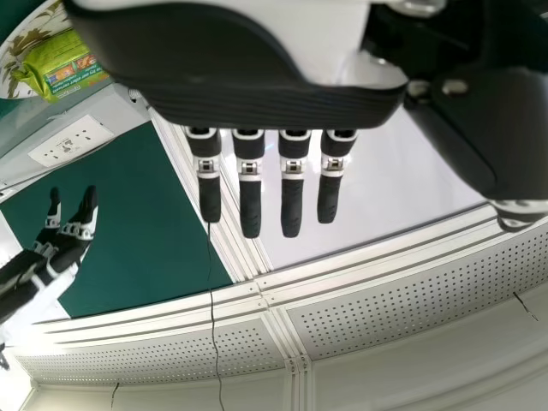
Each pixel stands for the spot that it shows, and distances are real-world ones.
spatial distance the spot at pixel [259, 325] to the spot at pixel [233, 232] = 28.0 centimeters
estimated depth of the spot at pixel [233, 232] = 73.3 centimeters
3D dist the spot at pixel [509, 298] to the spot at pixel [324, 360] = 57.6 centimeters
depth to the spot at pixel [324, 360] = 89.6 centimeters
